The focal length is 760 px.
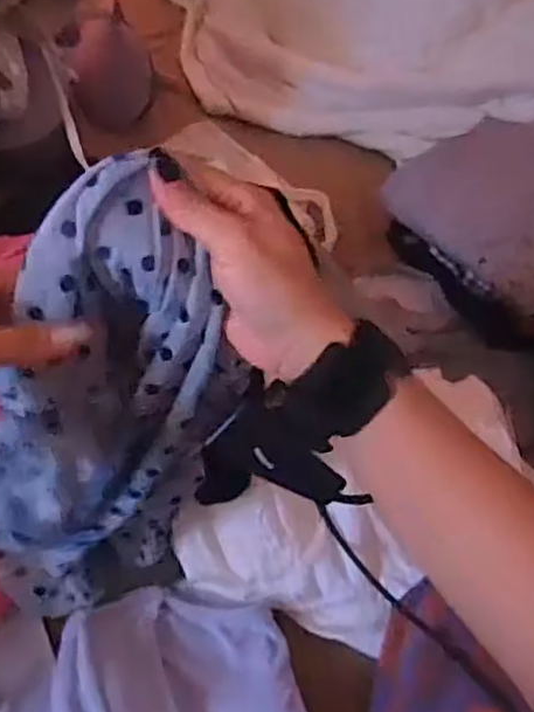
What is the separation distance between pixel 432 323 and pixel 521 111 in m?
0.41

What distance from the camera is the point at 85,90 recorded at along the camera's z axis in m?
1.01

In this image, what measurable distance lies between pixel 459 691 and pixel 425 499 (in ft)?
0.73

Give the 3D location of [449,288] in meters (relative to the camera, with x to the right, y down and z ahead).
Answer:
(0.197, -0.074, 0.811)

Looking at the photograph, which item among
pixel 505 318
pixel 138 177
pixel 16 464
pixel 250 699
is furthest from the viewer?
pixel 505 318

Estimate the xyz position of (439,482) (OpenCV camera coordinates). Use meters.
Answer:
(0.079, 0.057, 0.348)

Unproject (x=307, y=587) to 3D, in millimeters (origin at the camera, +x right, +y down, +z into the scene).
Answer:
(32, 178, 606)

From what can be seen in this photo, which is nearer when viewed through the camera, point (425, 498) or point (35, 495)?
point (425, 498)

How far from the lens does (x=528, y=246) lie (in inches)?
29.46

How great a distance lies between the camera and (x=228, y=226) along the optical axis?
1.080 ft

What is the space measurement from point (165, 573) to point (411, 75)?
700 millimetres

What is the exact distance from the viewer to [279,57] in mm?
1061

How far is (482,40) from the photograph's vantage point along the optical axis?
0.97 m

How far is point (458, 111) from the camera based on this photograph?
967 mm

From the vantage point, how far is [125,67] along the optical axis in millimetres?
1000

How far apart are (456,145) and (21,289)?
62.5 centimetres

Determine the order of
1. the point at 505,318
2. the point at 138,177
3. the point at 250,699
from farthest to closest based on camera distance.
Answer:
the point at 505,318, the point at 250,699, the point at 138,177

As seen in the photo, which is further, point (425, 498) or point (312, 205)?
point (312, 205)

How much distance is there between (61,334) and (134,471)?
11.8cm

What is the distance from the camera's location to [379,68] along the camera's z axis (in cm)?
98.4

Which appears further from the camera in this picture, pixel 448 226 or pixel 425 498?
pixel 448 226

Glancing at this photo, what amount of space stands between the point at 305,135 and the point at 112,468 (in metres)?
0.71

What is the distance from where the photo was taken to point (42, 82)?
0.83 metres
